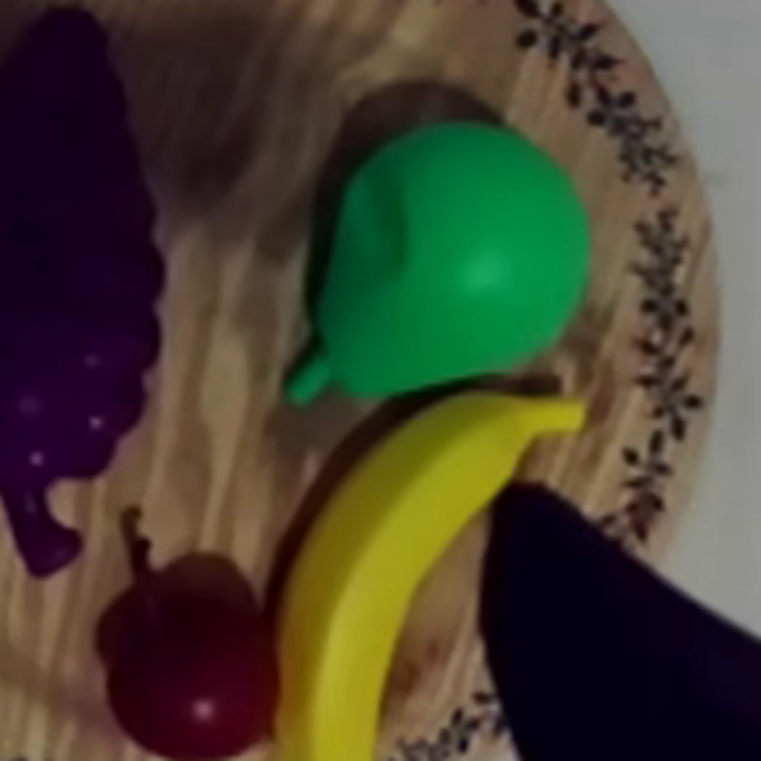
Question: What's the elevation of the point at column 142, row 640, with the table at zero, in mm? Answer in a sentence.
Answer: Its height is 22 millimetres.

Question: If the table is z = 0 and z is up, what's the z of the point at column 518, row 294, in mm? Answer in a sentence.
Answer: Its height is 54 millimetres.

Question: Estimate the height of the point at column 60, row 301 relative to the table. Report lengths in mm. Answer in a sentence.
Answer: It's 46 millimetres up.

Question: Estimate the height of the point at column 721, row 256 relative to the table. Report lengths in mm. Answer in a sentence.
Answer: It's 0 millimetres up.

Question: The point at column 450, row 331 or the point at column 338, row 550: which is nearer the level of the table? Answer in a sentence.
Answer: It's the point at column 338, row 550.

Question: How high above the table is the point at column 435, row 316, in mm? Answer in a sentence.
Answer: Its height is 47 millimetres.

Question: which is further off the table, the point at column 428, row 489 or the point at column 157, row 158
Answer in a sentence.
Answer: It's the point at column 428, row 489.

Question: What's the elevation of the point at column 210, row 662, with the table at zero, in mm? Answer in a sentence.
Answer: It's 35 millimetres up.

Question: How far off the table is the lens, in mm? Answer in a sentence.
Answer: It's 280 millimetres up.

